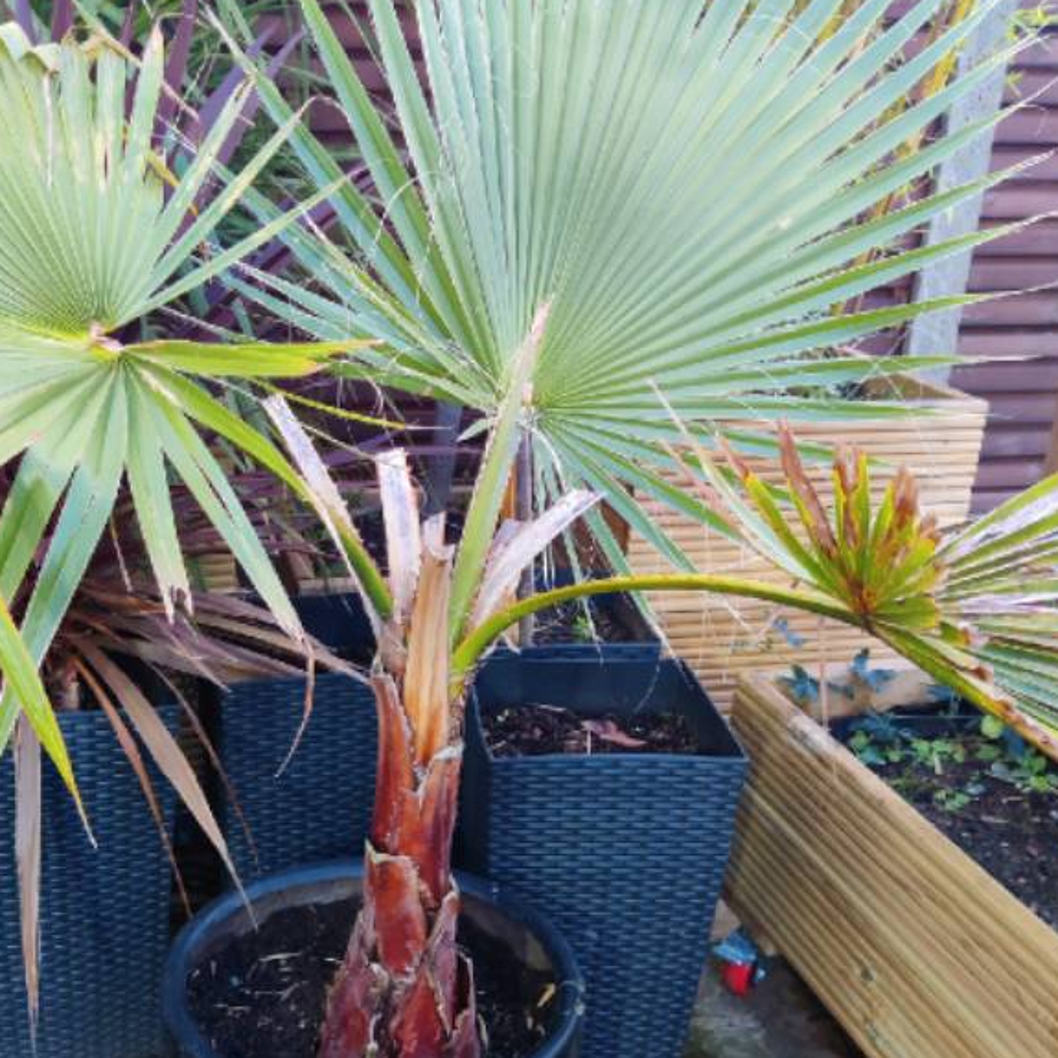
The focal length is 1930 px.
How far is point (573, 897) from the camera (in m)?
2.014
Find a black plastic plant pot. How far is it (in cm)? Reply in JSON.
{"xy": [70, 919], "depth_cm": 209.6}
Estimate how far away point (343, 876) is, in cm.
195.1
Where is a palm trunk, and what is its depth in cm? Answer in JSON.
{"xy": [403, 935], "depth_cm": 171.4}
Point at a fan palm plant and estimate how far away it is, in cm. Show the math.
Position in the image: (624, 161)
Edges: (299, 149), (972, 188)
Size in pixels = sqrt((972 - 299)^2 + (188 - 149)^2) = 674 px
Actual size: about 61.2 cm
Distance = focal length * actual size / size in pixels = 1930 * 61.2 / 674 = 175.2 cm
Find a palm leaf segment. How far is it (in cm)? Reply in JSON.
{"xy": [8, 343], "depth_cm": 148.5}
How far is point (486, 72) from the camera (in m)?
1.764
